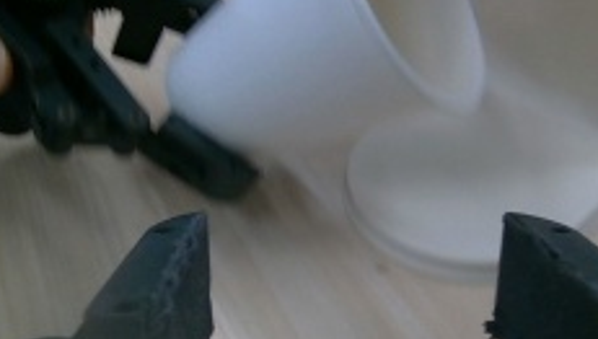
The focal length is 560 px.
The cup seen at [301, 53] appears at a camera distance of 174 millimeters.
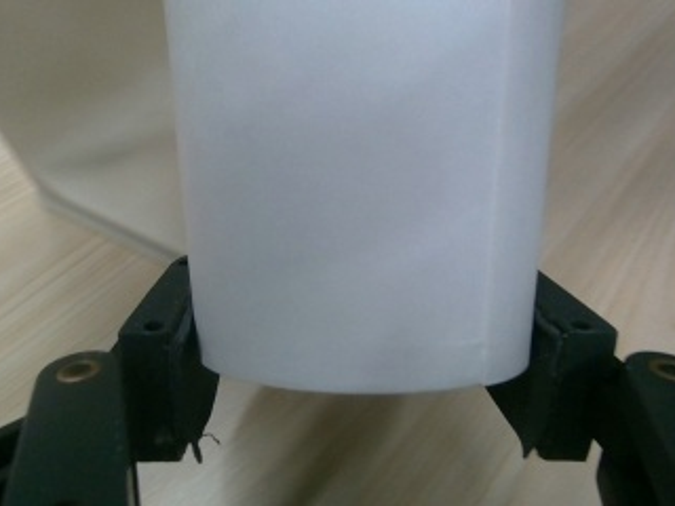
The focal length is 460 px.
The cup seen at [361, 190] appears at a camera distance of 57 millimeters.
